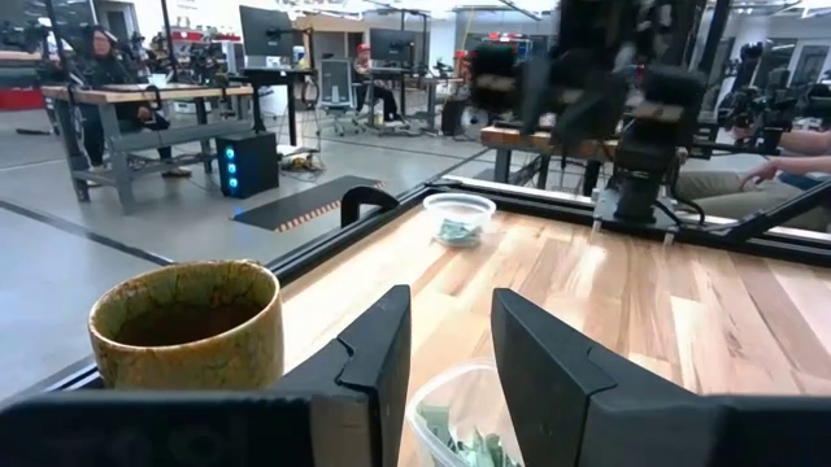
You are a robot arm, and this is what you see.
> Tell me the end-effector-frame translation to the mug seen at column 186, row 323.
164 millimetres left, 93 millimetres down and 143 millimetres forward.
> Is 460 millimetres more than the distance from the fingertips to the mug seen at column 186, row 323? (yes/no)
Yes.
